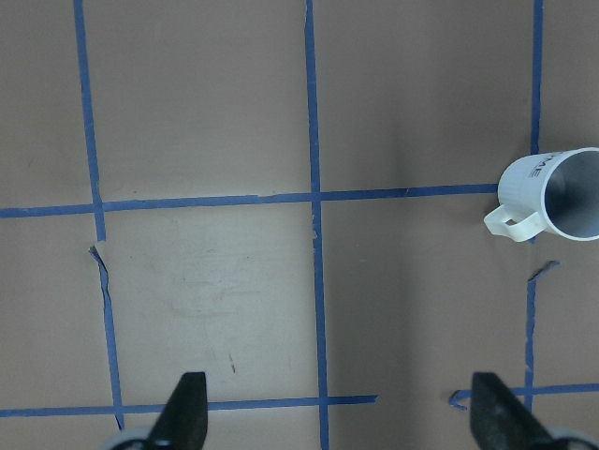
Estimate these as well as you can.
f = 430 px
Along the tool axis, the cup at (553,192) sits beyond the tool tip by 32 cm.
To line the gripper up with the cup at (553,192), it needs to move 26 cm to the right.
